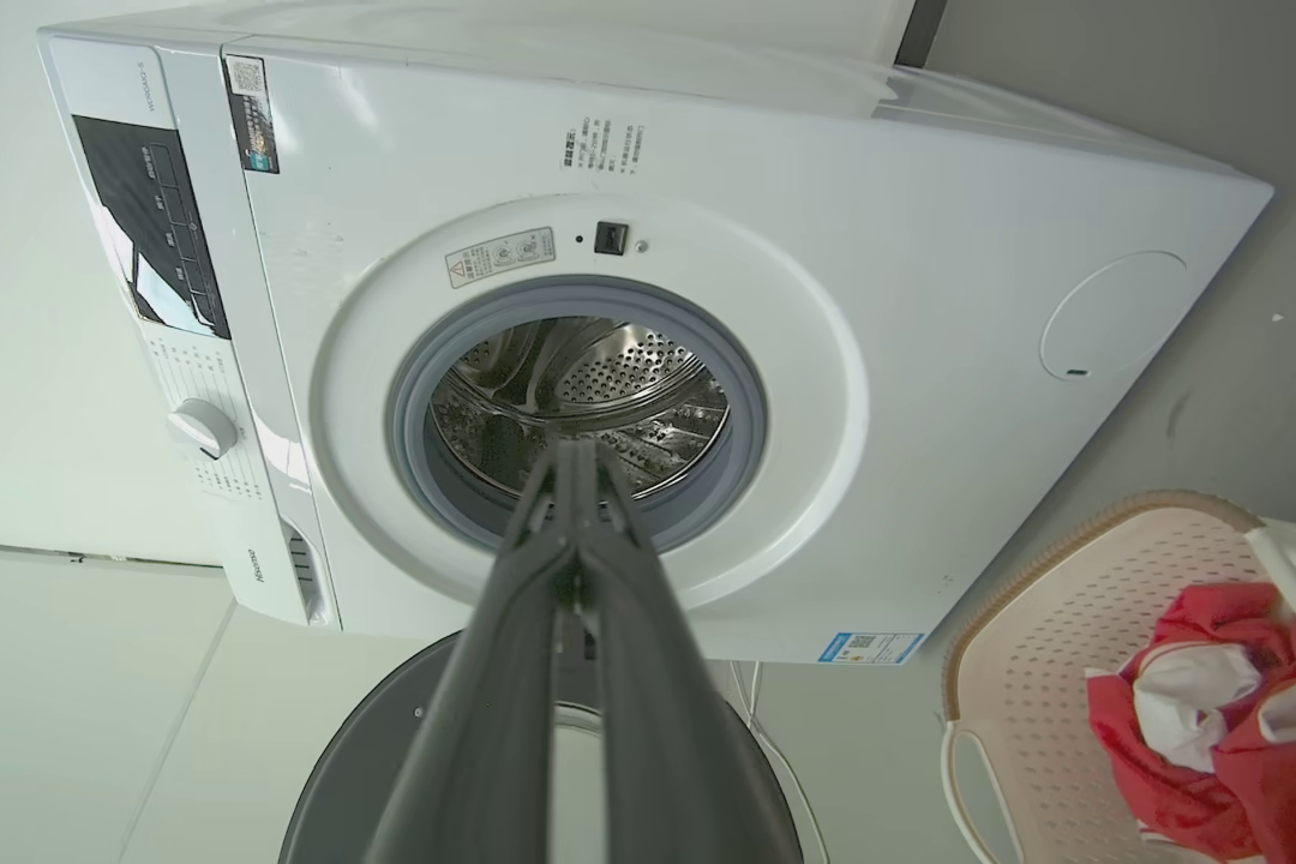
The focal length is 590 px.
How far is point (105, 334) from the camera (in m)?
1.126
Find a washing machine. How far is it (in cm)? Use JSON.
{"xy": [490, 229], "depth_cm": 41.9}
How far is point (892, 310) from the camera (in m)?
0.437
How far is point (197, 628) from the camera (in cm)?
133.0
